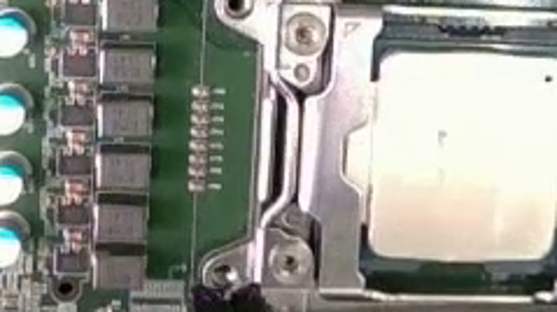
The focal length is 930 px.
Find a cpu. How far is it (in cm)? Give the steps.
Pixel: (471, 154)
Opposite edges: (461, 52), (461, 261)
Apparent size = 261 - 52 = 209 px
Actual size ≈ 4.3 cm
Distance from the camera = focal length · actual size / apparent size = 930 · 4.3 / 209 = 19.1 cm
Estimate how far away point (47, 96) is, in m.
0.187
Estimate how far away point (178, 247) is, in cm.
19.2
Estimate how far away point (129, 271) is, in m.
0.185
